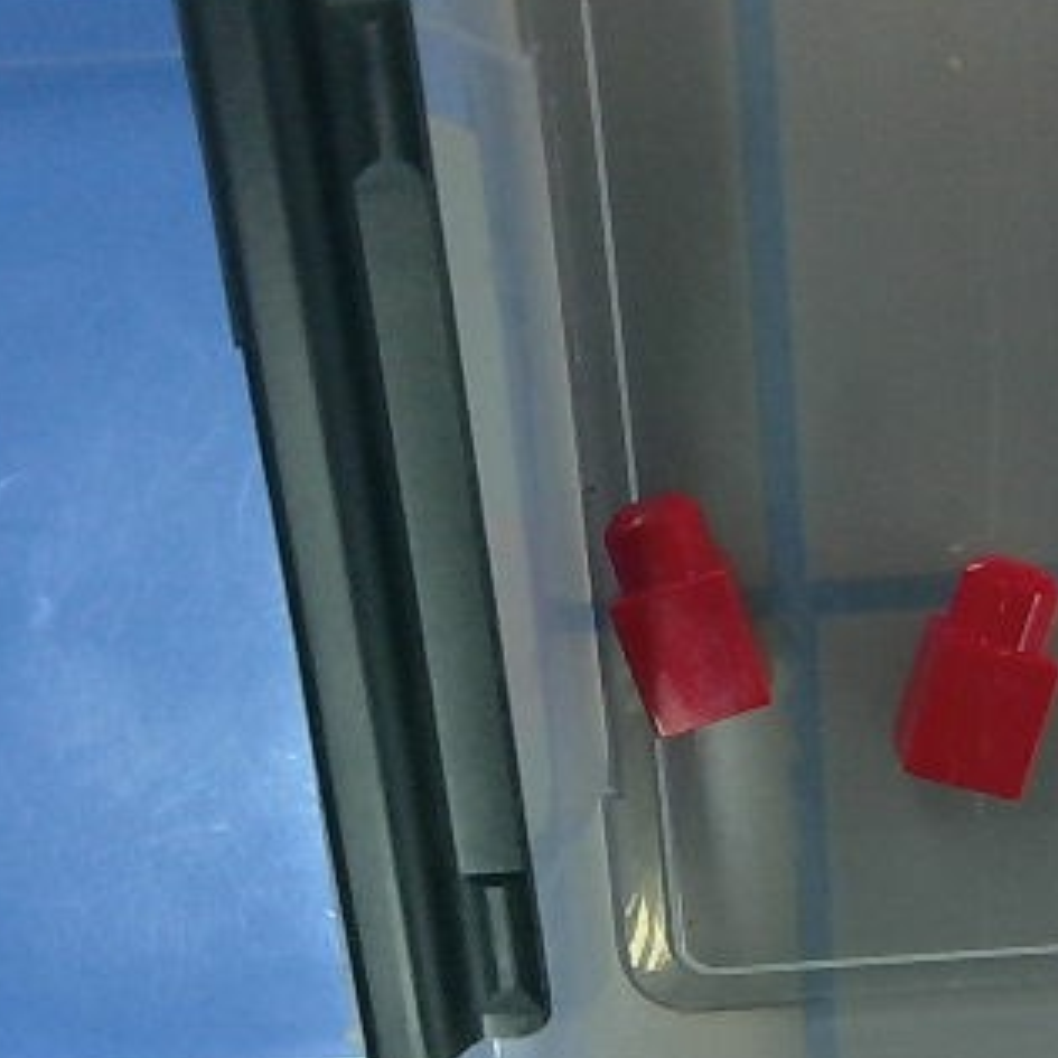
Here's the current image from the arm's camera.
In this image, is the red block at [985, 680] narrower than 2 centimetres?
no
The length of the red block at [985, 680] is what?
5.7 centimetres
Find the depth of the red block at [985, 680].
38.4 centimetres
